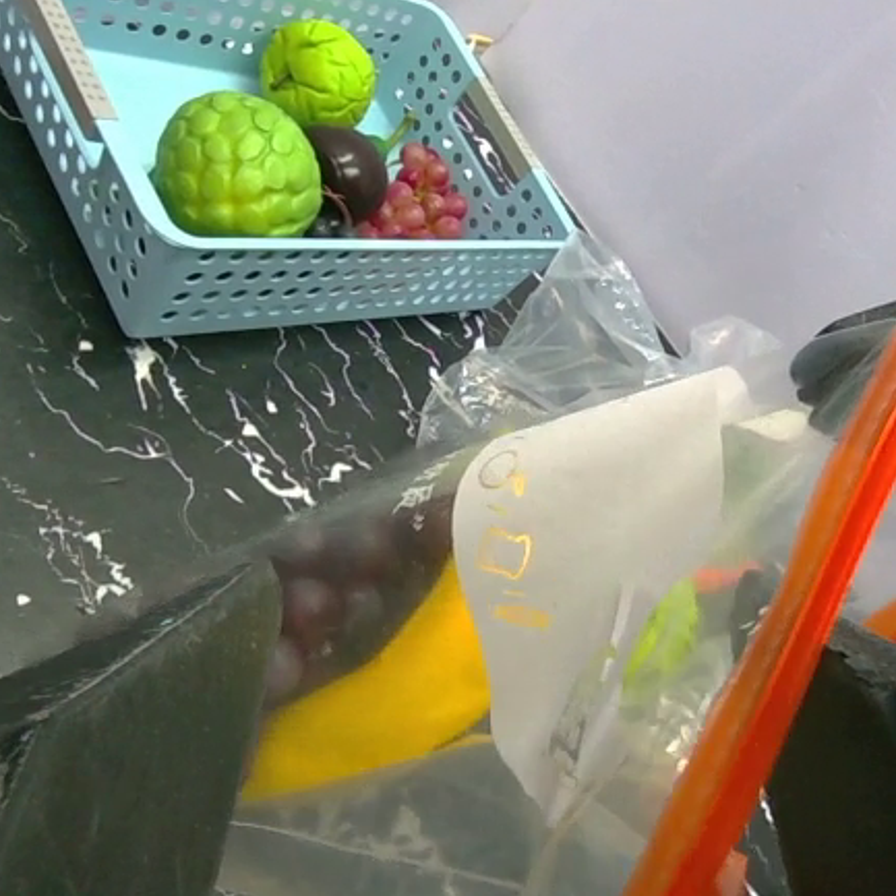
Query: width of the green ball seen at 236,172?
Result: Around 6.8 centimetres.
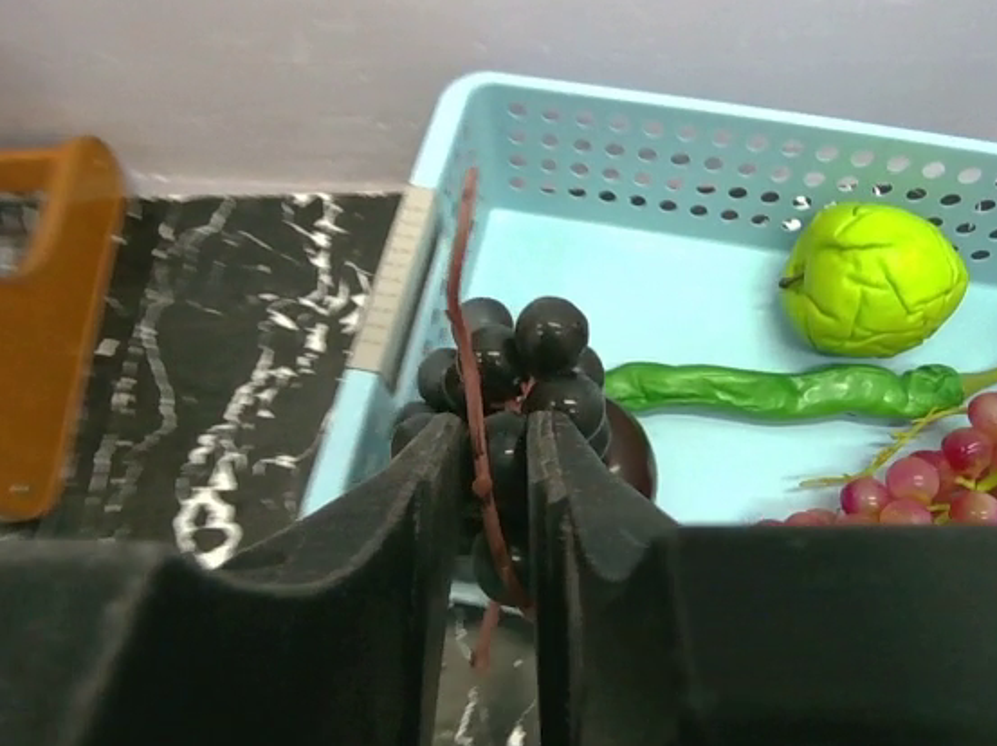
Query: width of the bumpy lime-green ball seen at 871,276?
Result: Around 6.6 centimetres.
